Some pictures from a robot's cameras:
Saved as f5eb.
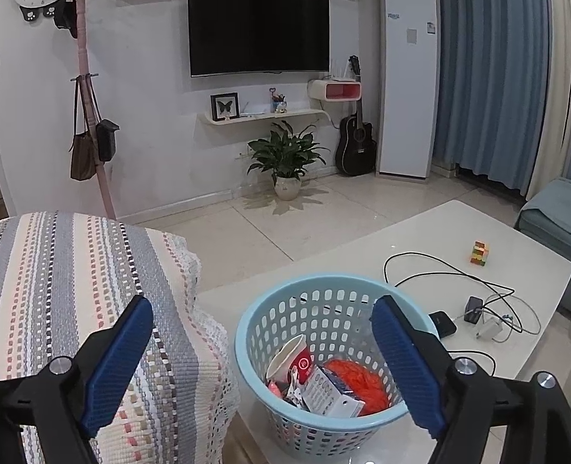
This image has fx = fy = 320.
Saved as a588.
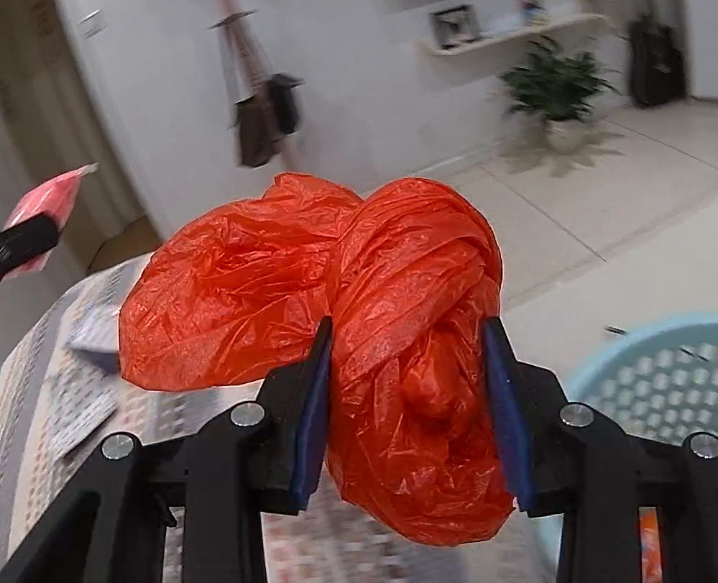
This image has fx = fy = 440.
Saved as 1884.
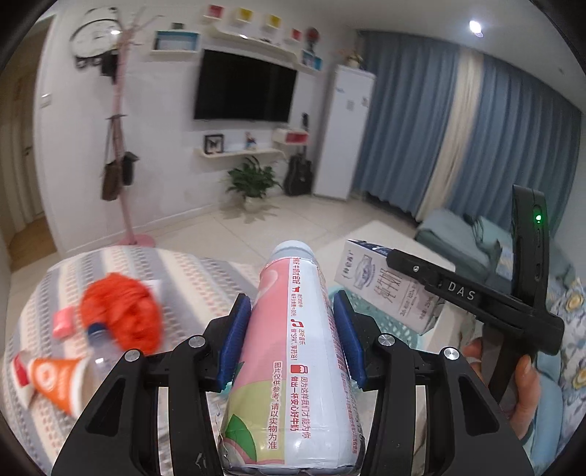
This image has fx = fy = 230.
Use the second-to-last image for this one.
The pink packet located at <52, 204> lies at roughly 0.6 feet from the camera.
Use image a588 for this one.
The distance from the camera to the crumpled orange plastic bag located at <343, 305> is 0.4 feet.
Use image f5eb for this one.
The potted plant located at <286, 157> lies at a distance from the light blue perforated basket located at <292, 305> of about 5.5 feet.
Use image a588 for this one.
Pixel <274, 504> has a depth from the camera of 0.2 feet.
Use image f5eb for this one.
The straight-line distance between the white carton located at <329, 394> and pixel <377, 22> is 9.6 feet.
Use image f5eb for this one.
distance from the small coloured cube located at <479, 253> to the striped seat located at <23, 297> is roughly 3.8 feet
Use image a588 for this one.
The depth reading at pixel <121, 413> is 1.1 feet.
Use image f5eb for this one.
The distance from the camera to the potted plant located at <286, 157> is 6.8 feet.
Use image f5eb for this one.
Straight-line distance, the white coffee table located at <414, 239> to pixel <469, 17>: 7.5 feet.
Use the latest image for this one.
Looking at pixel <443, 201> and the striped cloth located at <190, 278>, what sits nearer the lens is the striped cloth located at <190, 278>.
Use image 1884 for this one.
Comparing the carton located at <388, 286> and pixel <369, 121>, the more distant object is pixel <369, 121>.
